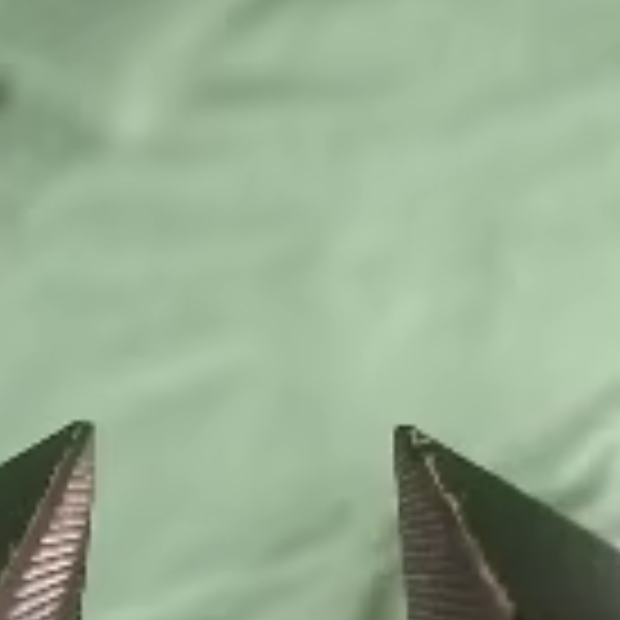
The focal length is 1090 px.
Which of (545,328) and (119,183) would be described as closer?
(119,183)

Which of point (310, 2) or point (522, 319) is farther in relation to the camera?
point (522, 319)

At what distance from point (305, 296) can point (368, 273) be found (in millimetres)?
18

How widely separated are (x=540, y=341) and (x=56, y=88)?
188 millimetres

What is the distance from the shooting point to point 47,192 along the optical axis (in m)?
0.23

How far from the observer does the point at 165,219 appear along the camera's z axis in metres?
0.24

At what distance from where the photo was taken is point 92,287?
0.811 feet

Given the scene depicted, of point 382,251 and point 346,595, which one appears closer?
point 382,251

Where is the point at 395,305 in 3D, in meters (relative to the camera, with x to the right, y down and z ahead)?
(0.023, -0.001, 0.299)

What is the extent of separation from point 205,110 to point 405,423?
14.5cm

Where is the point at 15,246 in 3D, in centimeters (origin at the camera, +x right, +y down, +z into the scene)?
(-6.3, -1.4, 23.1)

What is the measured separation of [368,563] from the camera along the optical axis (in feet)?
1.27

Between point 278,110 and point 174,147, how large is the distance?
2.4 centimetres

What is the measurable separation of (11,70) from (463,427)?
0.20m

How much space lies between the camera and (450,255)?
29.5cm

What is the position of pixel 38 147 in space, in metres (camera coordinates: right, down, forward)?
(-0.055, -0.033, 0.216)

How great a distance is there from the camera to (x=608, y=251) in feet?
1.07

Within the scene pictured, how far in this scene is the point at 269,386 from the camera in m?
0.30

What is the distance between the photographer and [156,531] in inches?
12.64

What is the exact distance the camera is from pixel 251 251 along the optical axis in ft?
0.86

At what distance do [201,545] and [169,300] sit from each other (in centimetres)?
10.7
